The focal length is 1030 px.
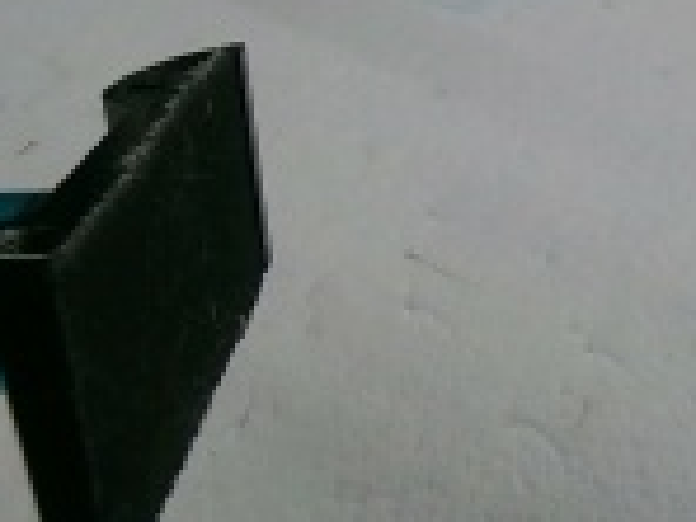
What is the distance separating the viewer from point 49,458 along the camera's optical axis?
0.268 feet

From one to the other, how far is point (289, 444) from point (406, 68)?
0.09 meters

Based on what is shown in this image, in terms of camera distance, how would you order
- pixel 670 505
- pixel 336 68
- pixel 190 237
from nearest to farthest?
pixel 190 237 < pixel 670 505 < pixel 336 68

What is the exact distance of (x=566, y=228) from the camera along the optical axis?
0.19m

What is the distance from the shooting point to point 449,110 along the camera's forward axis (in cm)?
21.5

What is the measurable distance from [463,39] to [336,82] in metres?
0.03

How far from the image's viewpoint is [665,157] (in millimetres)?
201

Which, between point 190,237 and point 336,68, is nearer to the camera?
point 190,237

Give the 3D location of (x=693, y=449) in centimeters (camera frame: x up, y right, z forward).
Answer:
(-3.1, 5.7, 16.6)

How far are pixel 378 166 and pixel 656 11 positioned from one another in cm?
7.8

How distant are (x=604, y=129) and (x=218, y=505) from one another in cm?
10.4

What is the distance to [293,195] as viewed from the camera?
207 mm

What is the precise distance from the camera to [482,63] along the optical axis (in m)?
0.22

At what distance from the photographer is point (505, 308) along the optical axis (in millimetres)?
185

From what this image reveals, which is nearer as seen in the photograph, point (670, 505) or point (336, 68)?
point (670, 505)

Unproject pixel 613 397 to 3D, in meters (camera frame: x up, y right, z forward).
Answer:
(-0.023, 0.046, 0.173)

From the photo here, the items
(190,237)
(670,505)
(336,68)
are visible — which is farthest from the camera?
(336,68)

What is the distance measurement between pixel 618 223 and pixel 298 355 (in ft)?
0.21

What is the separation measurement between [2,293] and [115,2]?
18.2 centimetres

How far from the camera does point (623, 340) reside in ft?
0.59

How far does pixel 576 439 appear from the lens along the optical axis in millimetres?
169

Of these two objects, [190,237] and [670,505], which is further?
[670,505]

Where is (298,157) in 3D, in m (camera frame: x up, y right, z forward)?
(0.021, -0.009, 0.212)
